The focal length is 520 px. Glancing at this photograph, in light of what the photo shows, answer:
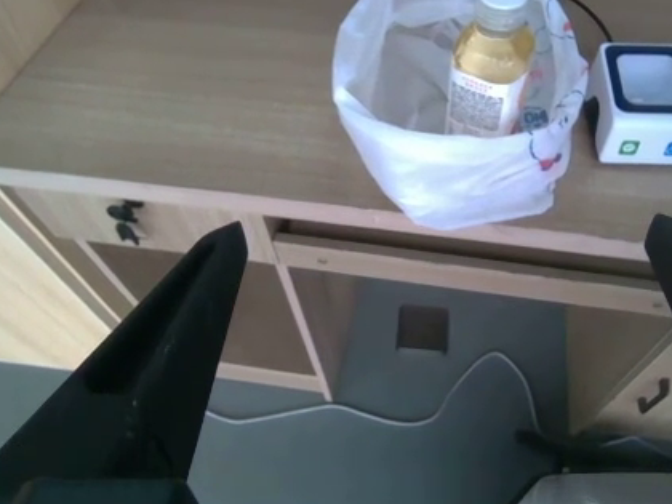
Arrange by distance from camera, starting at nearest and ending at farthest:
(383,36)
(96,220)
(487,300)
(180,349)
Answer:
1. (180,349)
2. (383,36)
3. (96,220)
4. (487,300)

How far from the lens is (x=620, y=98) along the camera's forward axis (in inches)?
18.80

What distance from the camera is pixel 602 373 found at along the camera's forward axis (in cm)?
85.7

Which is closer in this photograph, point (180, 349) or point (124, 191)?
point (180, 349)

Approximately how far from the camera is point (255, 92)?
60.2cm

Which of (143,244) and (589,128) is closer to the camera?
(589,128)

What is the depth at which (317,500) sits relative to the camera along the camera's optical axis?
100.4 cm

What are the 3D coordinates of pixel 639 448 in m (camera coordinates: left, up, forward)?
(-0.601, -0.392, 0.990)

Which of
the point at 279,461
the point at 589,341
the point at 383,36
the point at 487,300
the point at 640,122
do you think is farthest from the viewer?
the point at 487,300

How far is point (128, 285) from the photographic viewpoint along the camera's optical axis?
32.64 inches

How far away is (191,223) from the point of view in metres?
0.60

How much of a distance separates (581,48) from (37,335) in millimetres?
970

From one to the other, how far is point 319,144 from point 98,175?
216mm

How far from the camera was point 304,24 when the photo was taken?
2.206ft

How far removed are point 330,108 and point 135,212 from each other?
0.23 metres

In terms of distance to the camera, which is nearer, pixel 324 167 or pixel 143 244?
pixel 324 167

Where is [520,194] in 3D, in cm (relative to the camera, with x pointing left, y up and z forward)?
(-15.9, 4.9, 44.4)

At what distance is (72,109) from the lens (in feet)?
1.98

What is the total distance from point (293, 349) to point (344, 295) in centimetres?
14.8

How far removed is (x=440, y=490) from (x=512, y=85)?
820 millimetres

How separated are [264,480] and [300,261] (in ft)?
1.97

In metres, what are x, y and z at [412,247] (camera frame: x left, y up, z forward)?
(-0.086, 0.005, 0.596)

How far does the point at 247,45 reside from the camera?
0.65m
